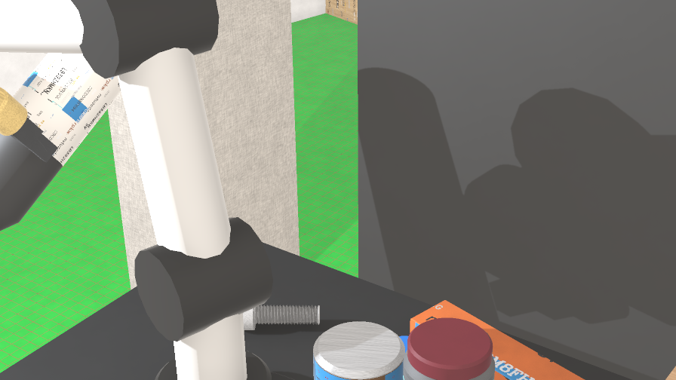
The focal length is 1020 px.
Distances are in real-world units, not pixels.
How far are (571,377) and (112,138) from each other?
1655 millimetres

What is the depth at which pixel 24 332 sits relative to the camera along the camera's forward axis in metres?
2.630

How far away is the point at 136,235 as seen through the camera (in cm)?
245.1

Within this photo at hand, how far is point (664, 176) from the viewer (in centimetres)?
117.3

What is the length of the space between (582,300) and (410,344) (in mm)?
602

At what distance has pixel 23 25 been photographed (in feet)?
2.668

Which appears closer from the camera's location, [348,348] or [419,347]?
[419,347]

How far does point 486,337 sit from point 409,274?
69.5 centimetres

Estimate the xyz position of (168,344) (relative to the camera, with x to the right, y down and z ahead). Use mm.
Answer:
(-167, 153, 1007)

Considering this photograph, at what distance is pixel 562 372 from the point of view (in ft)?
2.955

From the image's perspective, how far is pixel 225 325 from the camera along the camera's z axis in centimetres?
84.9

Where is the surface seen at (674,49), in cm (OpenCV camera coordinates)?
(36.3, -15.2, 110.7)

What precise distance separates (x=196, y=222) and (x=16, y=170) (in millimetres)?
357

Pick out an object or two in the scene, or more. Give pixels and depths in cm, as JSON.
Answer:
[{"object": "bolt", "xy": [280, 315], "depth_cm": 101.4}]

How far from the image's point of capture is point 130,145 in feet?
7.639

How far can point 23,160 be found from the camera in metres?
1.085

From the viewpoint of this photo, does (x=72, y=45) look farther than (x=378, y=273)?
No

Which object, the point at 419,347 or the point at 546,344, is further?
the point at 546,344
